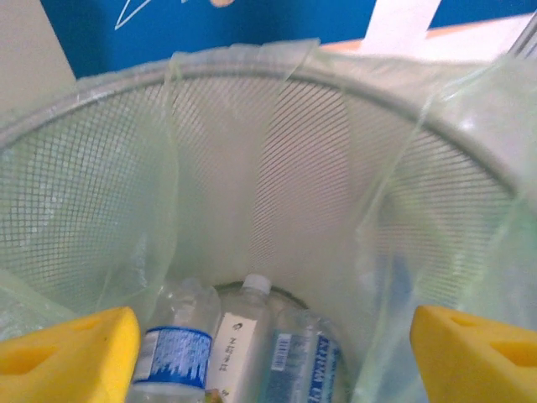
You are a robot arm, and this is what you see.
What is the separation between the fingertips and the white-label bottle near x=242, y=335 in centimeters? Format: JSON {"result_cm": 24.1}
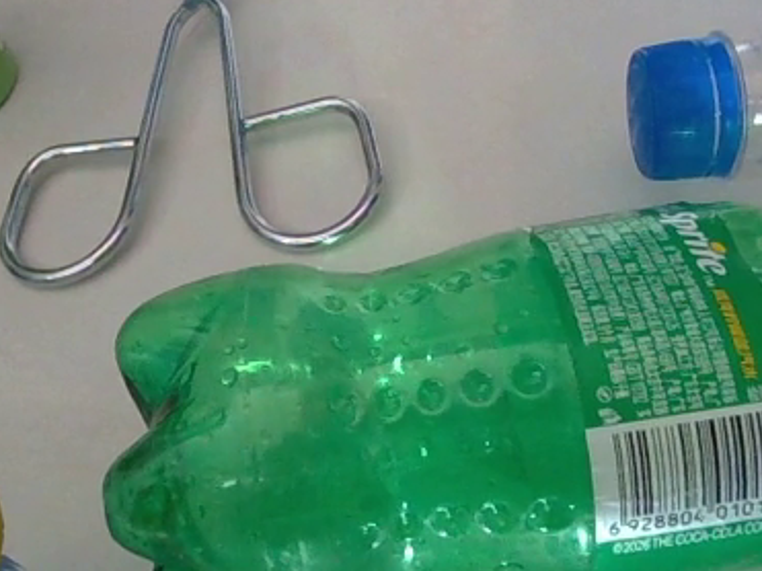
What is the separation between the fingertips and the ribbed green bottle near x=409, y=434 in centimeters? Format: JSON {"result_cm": 1.8}
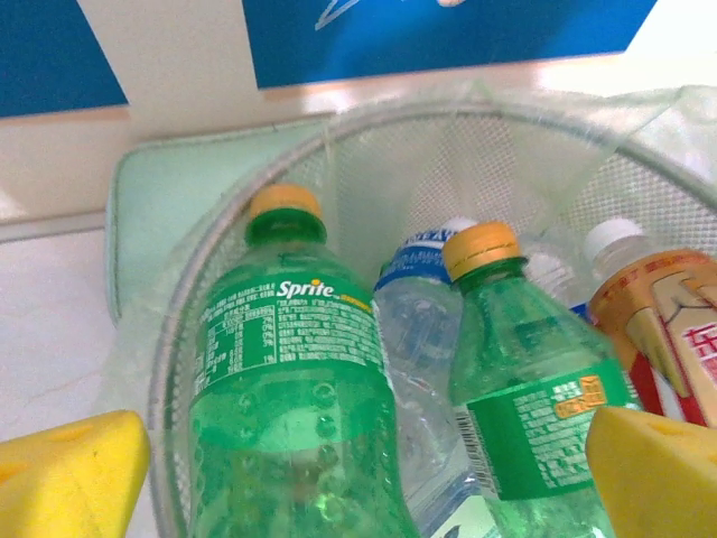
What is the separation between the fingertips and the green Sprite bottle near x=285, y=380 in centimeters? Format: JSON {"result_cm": 3.5}
